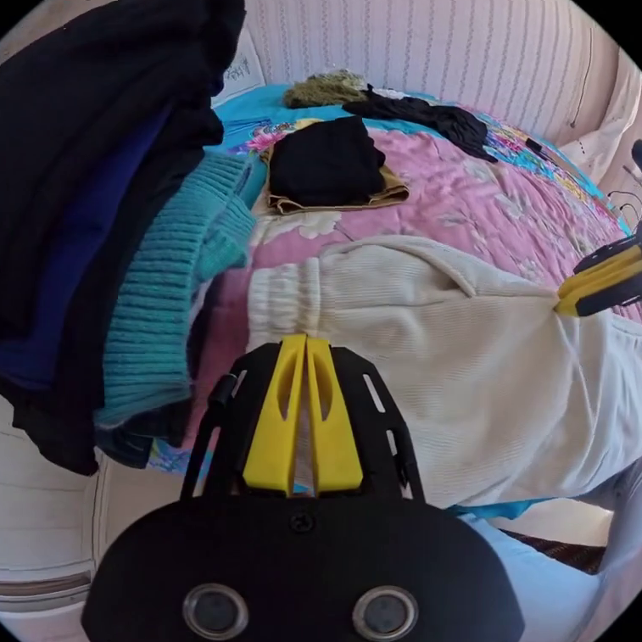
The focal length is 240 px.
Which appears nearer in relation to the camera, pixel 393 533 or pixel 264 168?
pixel 393 533

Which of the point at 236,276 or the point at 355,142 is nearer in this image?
the point at 236,276

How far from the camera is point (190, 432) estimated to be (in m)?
0.229

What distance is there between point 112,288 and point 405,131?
0.932 meters

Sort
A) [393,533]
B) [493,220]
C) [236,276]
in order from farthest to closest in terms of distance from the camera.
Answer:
[493,220] > [236,276] > [393,533]

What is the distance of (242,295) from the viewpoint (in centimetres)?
29.4

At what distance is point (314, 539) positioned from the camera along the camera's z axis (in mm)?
39

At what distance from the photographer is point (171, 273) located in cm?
15.3

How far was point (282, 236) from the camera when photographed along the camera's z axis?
0.343m

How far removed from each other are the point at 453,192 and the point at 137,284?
57.6 cm

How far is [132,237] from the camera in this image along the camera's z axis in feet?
0.453

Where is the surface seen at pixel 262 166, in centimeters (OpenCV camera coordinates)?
(-13.9, -38.2, 51.3)

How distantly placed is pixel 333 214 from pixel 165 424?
0.379 meters

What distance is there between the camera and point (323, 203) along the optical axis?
38.6cm

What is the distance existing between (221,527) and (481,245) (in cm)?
46.5

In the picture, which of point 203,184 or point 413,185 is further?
point 413,185

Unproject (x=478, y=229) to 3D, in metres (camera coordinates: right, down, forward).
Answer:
(0.293, -0.173, 0.374)

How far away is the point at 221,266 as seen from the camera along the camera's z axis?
18.5 cm

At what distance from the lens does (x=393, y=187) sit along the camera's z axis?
395 mm

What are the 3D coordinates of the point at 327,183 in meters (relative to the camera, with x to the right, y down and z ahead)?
(0.013, -0.238, 0.379)

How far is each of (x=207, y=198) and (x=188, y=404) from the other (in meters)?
0.215

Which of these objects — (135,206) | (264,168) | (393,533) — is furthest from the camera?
(264,168)

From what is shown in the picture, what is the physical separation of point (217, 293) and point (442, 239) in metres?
0.351
